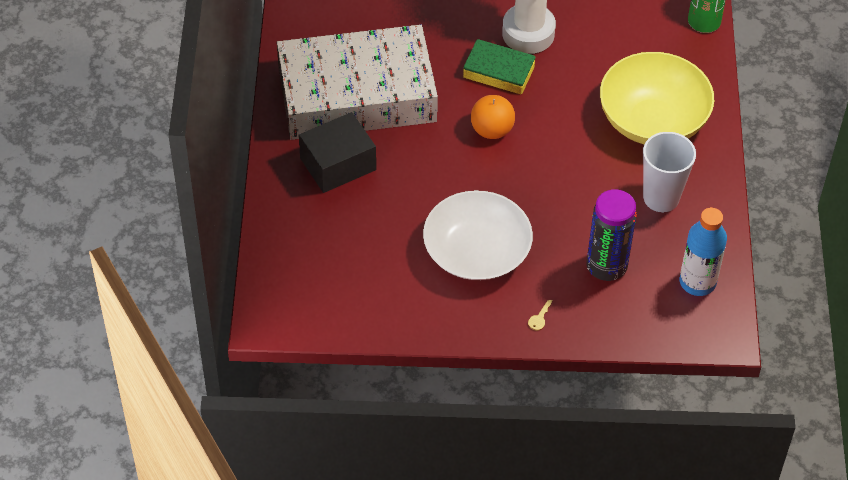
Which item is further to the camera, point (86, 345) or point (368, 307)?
point (86, 345)

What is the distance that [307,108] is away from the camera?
297.4cm

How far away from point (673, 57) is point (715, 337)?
48.0cm

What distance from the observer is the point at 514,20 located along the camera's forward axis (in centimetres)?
311.5

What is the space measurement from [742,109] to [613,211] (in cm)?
119.8

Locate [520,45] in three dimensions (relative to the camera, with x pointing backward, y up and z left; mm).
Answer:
(-3108, 304, -151)

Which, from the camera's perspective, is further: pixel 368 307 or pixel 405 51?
pixel 405 51

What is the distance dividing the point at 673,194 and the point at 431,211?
35.5 centimetres

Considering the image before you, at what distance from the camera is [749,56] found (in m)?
3.962

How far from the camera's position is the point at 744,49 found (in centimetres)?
397.2

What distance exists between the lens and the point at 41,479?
3387 mm

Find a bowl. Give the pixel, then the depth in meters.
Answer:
(656, 96), 3.070 meters

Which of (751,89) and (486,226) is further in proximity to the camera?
(751,89)

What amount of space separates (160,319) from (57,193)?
35.5 cm

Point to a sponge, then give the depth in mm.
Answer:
[499,66], 3074 mm

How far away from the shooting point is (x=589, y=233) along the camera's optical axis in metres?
2.922

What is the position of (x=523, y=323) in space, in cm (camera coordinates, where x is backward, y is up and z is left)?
(-282.8, -11.9, -14.2)

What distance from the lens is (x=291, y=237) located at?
2911 mm

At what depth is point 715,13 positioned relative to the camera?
3.114 meters
